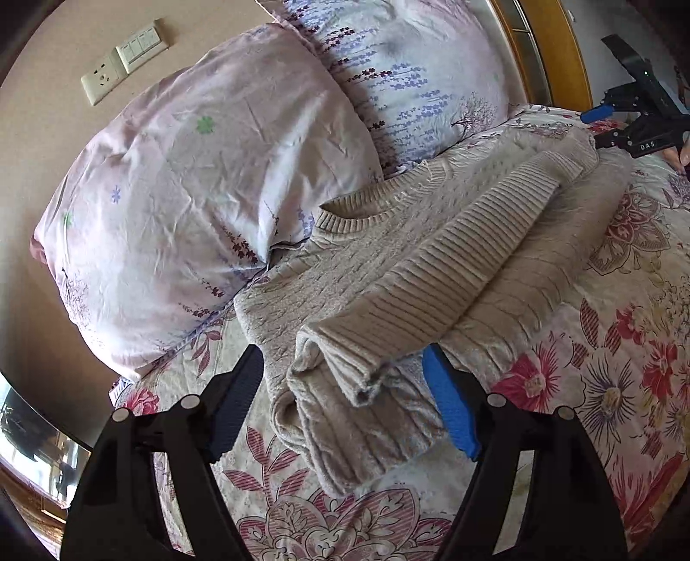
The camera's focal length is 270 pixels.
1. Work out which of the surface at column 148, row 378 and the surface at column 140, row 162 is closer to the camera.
The surface at column 140, row 162.
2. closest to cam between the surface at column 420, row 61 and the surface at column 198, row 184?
The surface at column 198, row 184.
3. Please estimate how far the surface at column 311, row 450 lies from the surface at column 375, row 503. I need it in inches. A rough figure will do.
2 in.
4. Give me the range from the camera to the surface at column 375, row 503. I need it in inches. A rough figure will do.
4 in.
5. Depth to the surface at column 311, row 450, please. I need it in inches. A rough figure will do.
4 in.
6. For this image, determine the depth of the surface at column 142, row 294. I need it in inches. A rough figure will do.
10 in.
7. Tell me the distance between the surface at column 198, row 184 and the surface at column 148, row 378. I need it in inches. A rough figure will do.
11 in.
